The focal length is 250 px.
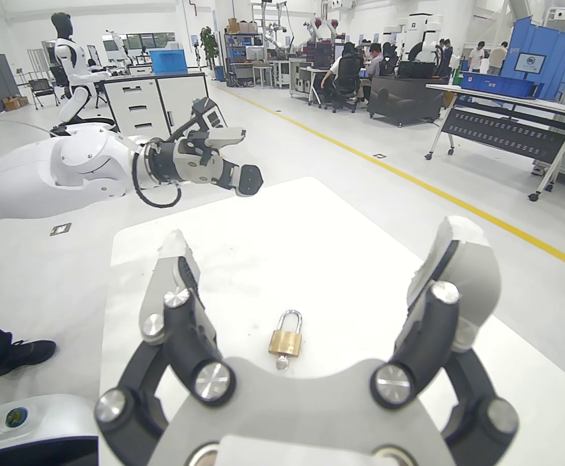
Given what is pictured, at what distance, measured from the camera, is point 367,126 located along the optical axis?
13.158 ft

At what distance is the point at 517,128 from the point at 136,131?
3.557 metres

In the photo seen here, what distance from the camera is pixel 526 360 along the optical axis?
1.056ft

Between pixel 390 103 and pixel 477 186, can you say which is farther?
pixel 390 103

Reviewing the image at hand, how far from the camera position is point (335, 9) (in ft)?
19.531

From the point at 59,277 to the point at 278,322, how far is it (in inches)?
71.88

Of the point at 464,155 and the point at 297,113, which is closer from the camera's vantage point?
the point at 464,155

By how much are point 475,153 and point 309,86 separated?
3.892 meters

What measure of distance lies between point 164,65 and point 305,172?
6.877ft

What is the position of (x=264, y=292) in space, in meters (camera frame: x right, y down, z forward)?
(-0.032, 0.111, 0.463)

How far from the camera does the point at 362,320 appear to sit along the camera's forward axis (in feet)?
1.309

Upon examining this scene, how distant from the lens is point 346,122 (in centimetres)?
427.3

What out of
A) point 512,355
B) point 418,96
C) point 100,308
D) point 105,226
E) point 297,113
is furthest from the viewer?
point 297,113

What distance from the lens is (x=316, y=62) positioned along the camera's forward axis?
5093mm

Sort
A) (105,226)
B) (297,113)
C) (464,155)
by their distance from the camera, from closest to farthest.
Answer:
(105,226) → (464,155) → (297,113)

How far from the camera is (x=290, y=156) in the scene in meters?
2.966

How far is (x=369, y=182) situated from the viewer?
92.72 inches

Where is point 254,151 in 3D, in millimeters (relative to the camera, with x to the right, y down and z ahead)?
(-364, -1065, 3168)

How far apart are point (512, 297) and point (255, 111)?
16.291 feet

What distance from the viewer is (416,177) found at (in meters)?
2.420

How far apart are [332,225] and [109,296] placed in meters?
0.508

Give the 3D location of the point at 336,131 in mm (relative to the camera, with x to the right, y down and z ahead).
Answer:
(877, -1647, 3834)

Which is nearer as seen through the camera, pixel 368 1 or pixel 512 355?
pixel 512 355
